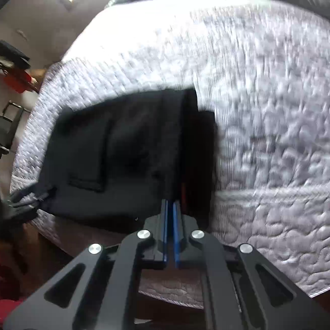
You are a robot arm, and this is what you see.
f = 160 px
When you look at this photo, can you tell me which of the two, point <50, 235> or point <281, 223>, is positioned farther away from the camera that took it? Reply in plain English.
The more distant is point <50, 235>.
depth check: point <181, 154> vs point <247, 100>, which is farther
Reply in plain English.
It would be point <247, 100>.
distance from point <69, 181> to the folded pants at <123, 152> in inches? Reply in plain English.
That's roughly 4.6 inches.
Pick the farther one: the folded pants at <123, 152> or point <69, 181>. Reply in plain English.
The farther one is point <69, 181>.
